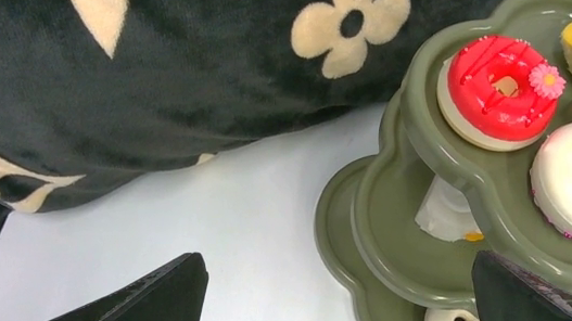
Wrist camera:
Question: Hit the olive-green three-tier stand at 403,270 sideways toward the nearest side edge of the frame. Which way is that, left or right?
Answer: right

Question: Once the photo is flipped left to right, which side of the frame holds the red donut, right or left?
Answer: left

